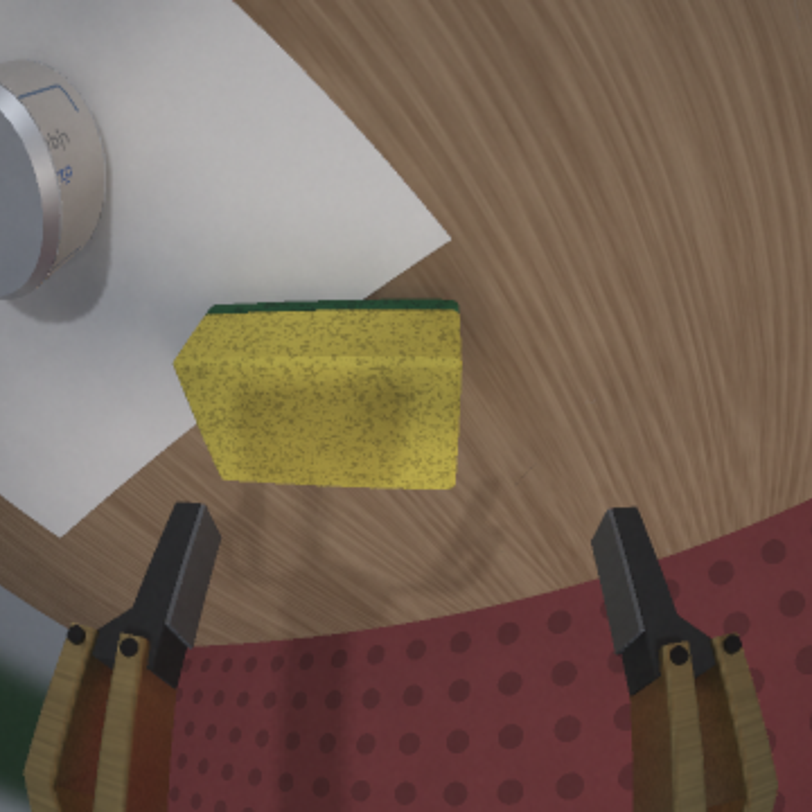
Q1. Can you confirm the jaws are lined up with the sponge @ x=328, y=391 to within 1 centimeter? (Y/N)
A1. N.

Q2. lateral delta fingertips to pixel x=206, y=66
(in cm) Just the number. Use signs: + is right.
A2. -6

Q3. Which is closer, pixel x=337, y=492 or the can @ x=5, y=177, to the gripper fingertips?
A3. pixel x=337, y=492

